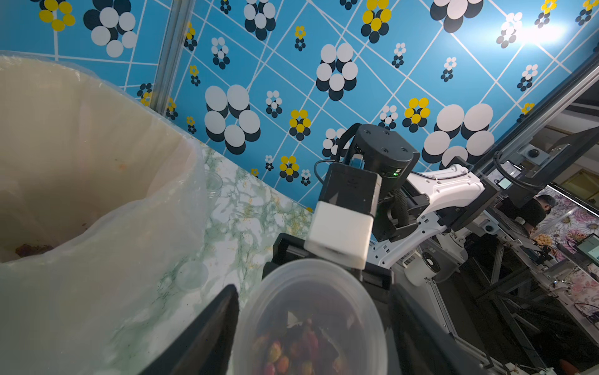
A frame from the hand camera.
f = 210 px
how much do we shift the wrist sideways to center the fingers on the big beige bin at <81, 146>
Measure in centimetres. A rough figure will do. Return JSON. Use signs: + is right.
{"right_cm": -32}
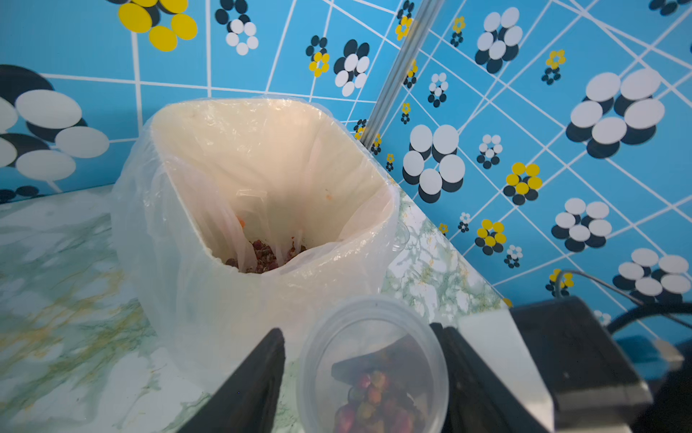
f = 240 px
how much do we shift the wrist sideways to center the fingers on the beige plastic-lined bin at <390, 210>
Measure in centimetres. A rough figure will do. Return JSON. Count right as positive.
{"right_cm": 4}
